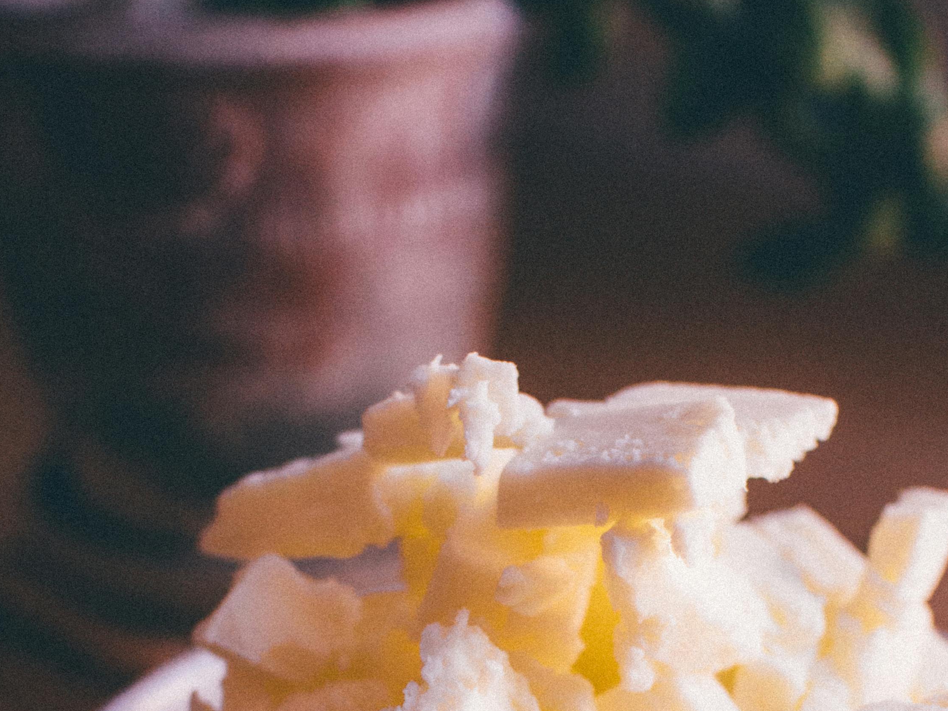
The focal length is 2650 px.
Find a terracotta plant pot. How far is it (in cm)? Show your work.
Pixel: (222, 229)
Endpoints: (83, 566), (314, 18)
Apparent span = √((314 - 83)² + (566 - 18)²) = 595 px
Physical span ≈ 10.2 cm
Distance = focal length × physical span / apparent span = 2650 × 10.2 / 595 = 45.4 cm
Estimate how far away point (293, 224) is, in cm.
44.4
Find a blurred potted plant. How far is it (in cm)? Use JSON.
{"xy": [373, 159], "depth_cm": 44.9}
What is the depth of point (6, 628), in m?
0.467
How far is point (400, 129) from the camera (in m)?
0.450
